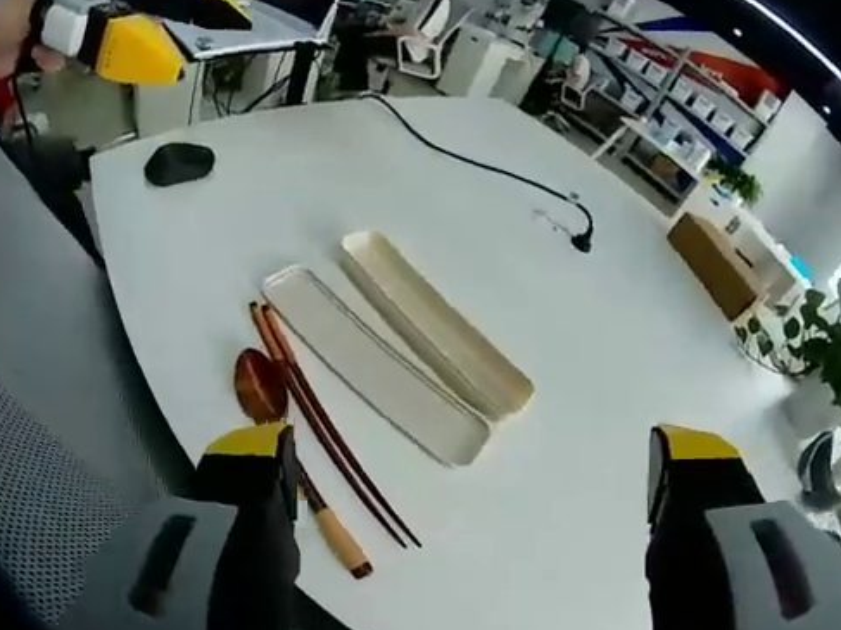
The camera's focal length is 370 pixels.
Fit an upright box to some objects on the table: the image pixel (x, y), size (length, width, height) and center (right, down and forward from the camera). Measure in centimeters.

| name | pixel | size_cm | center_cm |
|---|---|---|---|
| white rectangular tray | [434, 330] | [24.6, 6.0, 1.8] | [0.4, 0.5, 35.5] |

